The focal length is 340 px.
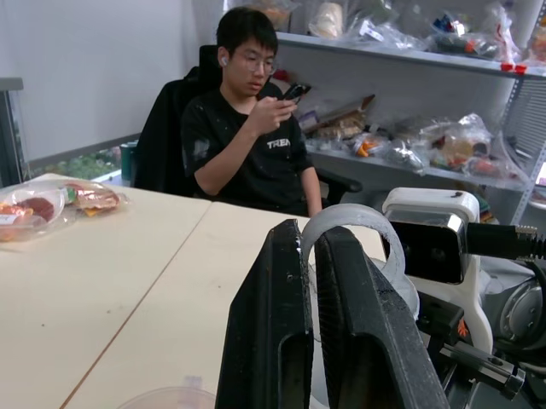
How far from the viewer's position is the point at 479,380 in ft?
0.500

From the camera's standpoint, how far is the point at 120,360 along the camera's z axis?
33.9cm

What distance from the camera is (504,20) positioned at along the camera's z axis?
129.8 centimetres

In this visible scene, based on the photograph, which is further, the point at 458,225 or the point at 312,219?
the point at 458,225

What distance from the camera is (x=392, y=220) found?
171 mm

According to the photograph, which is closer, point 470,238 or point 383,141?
point 470,238

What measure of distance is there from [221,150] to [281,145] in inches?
8.28

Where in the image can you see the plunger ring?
(354, 228)

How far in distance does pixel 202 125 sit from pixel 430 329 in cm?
94.8

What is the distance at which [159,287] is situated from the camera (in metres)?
0.450

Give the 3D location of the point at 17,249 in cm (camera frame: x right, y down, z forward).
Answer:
(-36.6, 6.3, 47.9)

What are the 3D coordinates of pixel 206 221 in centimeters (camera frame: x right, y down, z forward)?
(-12.6, 3.2, 64.9)

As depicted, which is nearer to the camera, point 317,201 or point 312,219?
point 312,219

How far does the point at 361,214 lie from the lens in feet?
0.292

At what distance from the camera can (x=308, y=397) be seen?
62 mm

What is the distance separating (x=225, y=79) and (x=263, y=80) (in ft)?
0.373

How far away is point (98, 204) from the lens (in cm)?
59.5

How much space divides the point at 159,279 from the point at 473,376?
39.8 cm
